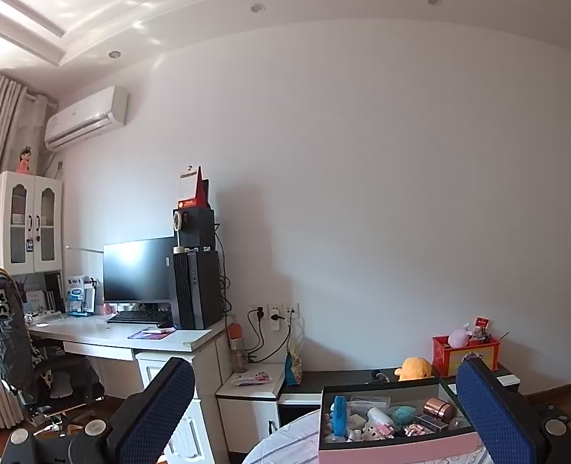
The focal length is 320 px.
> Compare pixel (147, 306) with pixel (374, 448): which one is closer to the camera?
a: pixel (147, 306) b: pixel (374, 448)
b
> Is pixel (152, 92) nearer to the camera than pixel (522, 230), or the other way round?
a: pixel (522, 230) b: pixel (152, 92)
a
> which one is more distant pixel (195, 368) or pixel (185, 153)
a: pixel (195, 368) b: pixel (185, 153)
b
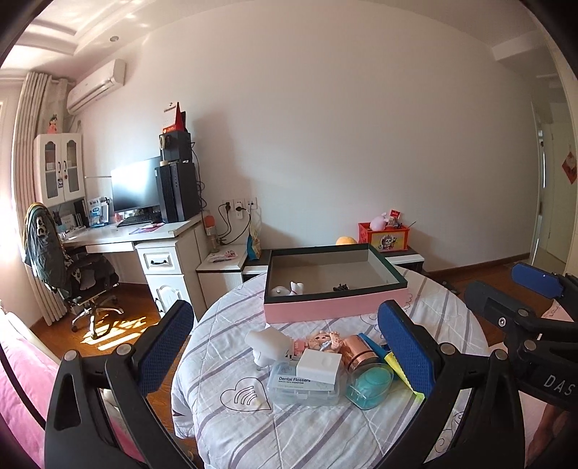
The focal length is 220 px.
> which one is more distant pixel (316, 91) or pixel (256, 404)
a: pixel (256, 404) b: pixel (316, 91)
b
